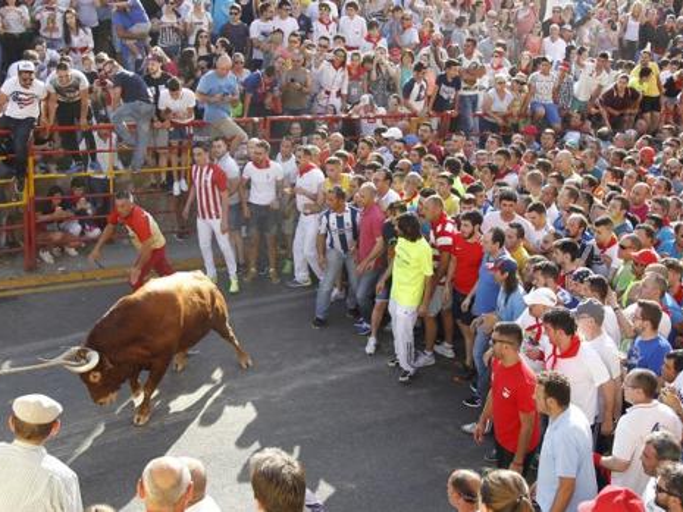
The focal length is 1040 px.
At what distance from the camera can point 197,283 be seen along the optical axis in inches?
405

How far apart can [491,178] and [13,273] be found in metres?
6.10

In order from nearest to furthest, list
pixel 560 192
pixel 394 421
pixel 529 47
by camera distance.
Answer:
pixel 394 421 → pixel 560 192 → pixel 529 47

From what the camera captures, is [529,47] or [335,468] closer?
[335,468]

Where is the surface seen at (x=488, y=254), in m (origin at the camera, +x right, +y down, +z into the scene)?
(1.41, -0.01, 9.93)

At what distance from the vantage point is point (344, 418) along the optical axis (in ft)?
31.8

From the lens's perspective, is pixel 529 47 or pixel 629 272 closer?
pixel 629 272

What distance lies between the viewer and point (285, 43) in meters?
17.5

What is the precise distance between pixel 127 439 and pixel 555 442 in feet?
14.1

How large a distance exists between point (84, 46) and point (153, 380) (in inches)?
322

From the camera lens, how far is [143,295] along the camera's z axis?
31.5 ft

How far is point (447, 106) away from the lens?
17.2 meters

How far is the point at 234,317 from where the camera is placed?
1213 cm

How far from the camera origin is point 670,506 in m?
5.59

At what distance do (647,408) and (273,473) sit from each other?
115 inches

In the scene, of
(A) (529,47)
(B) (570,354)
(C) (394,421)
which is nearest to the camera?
(B) (570,354)

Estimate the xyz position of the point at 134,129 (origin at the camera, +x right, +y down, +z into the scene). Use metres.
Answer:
(-2.75, -1.68, 13.75)

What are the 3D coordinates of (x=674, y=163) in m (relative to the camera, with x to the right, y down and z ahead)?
(4.44, -1.23, 13.82)

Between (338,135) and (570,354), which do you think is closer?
(570,354)

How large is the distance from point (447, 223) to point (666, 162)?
4727mm

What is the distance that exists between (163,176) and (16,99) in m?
2.58

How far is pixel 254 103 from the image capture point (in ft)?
52.4

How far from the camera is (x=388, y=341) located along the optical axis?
38.1ft
